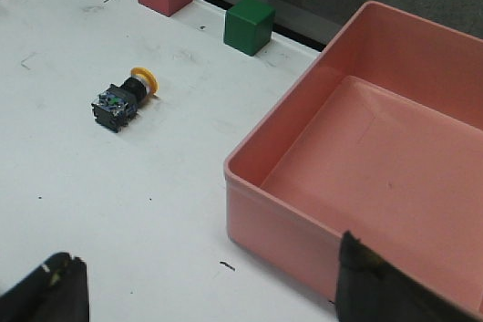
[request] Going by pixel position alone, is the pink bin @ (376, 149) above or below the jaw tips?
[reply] Above
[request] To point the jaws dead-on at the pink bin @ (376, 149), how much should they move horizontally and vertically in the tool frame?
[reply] Right: 19.2 centimeters, down: 9.6 centimeters
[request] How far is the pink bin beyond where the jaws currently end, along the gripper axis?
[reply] 38.1 centimeters
